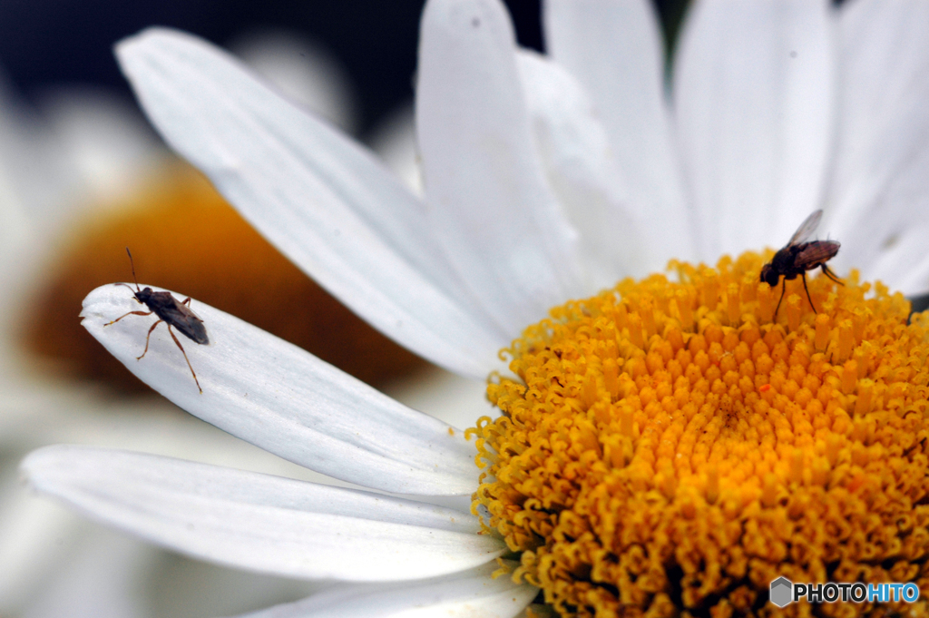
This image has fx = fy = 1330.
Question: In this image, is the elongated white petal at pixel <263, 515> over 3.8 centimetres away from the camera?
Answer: Yes.

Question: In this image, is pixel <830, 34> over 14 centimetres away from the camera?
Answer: No.

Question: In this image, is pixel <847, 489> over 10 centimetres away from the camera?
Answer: No.

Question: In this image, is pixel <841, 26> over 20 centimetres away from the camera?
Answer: No.

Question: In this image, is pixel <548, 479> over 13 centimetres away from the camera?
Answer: No.

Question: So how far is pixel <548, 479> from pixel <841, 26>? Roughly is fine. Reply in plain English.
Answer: Straight-line distance, pixel <548, 479> to pixel <841, 26>: 4 centimetres.

